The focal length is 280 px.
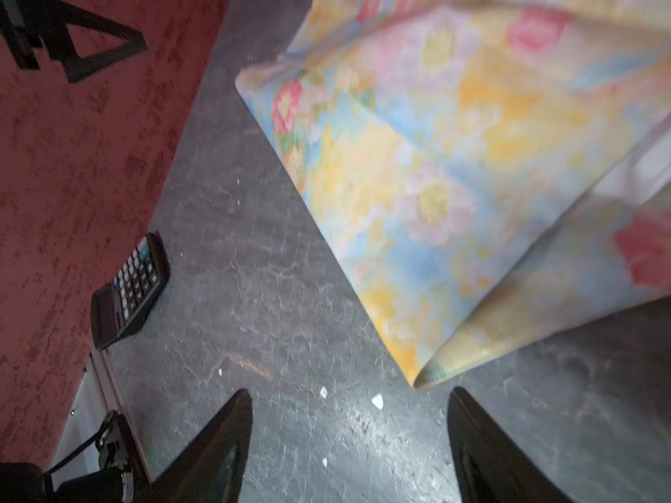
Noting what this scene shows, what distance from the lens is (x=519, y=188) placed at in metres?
0.139

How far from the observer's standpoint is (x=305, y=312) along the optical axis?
251mm

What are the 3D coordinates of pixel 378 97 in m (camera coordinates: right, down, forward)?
(0.031, -0.103, 0.199)

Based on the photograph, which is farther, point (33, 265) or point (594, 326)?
point (33, 265)

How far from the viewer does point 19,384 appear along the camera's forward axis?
0.516 metres

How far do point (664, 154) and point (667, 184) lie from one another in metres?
0.013

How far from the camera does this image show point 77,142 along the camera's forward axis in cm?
47.4

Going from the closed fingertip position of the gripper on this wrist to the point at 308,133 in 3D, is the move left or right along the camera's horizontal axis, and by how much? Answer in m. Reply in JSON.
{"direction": "left", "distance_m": 0.026}

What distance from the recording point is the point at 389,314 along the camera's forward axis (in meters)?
0.170

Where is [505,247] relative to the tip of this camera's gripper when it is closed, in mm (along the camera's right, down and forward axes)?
(83, -51, 45)

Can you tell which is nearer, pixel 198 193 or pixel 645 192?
pixel 645 192

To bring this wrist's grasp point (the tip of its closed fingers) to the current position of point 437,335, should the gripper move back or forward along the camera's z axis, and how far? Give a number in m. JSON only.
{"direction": "forward", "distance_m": 0.057}

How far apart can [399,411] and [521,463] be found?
13.3cm

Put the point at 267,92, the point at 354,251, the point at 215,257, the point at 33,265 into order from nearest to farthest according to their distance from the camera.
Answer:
the point at 354,251, the point at 267,92, the point at 215,257, the point at 33,265

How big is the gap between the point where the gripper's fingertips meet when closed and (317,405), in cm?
14.6

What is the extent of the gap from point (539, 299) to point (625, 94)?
0.094m

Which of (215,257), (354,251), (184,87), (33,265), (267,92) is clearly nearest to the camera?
(354,251)

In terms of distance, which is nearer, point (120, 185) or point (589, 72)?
point (589, 72)

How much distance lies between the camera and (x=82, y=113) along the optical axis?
467 mm

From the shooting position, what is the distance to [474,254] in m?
0.149

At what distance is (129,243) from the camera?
1.864ft

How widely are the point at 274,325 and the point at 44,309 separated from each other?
503 mm

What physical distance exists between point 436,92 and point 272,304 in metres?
0.217

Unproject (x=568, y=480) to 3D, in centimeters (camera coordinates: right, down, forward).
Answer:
(11.0, 10.1, 13.1)

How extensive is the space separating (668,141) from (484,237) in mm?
78

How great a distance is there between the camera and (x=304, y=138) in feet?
0.796

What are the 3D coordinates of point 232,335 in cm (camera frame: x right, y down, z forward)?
(-11.0, 8.4, 30.9)
